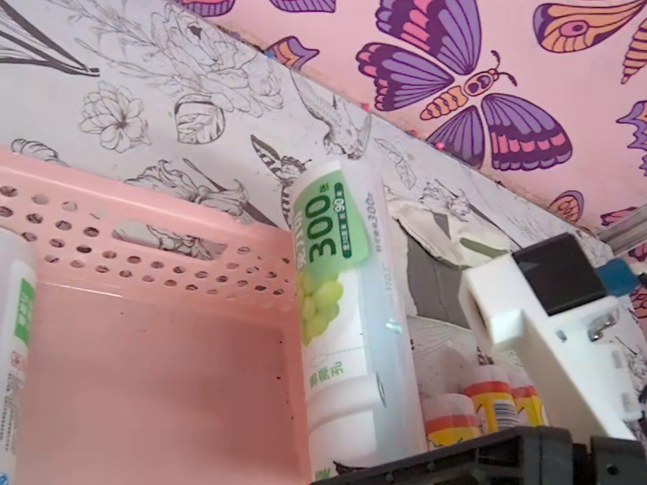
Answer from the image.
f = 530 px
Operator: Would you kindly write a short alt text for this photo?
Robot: A roll labelled 300 stands at the edge of a pink basket in front of butterfly-patterned decor.
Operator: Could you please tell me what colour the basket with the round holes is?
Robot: The basket is pink.
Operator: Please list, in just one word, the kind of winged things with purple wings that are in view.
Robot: Butterflies
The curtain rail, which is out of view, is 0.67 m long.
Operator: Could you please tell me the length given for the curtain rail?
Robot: The curtain rail is given as 0.67 m long.
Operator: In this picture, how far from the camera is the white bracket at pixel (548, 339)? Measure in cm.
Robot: It's 19.1 cm away.
